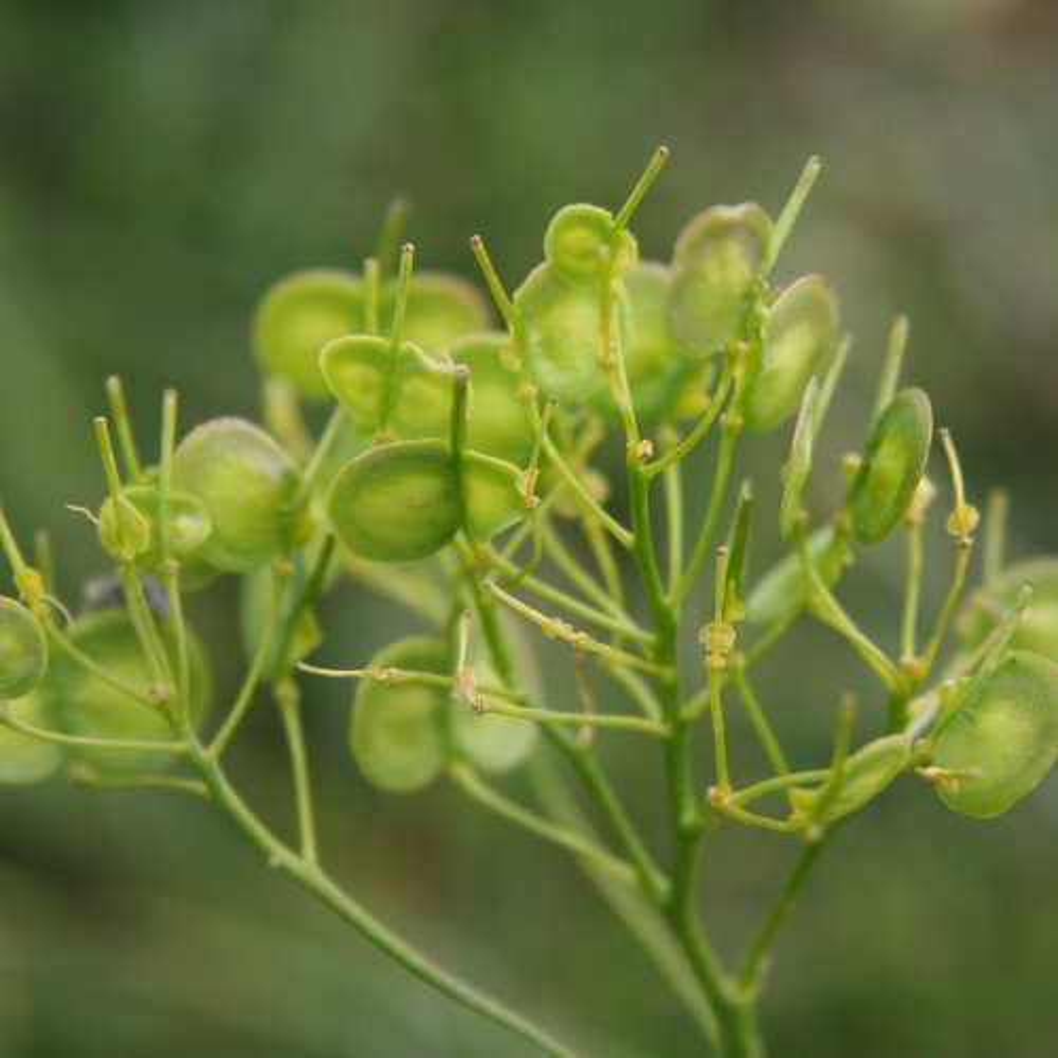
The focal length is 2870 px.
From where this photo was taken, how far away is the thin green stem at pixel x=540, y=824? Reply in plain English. From where the picture was taken, the thin green stem at pixel x=540, y=824 is about 5.7 inches away.
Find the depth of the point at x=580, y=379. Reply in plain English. The camera sees the point at x=580, y=379 at a depth of 5.3 inches.
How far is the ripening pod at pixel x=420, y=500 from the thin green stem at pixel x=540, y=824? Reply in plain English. Taking depth into account, the ripening pod at pixel x=420, y=500 and the thin green stem at pixel x=540, y=824 are 0.9 inches apart.
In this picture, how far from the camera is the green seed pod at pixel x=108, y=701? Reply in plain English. Along the camera's viewing axis, the green seed pod at pixel x=108, y=701 is 5.7 inches out.
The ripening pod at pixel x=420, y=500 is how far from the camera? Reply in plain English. Measured from the camera, the ripening pod at pixel x=420, y=500 is 5.2 inches away.
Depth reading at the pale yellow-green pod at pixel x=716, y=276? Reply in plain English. The pale yellow-green pod at pixel x=716, y=276 appears at a camera distance of 5.2 inches.
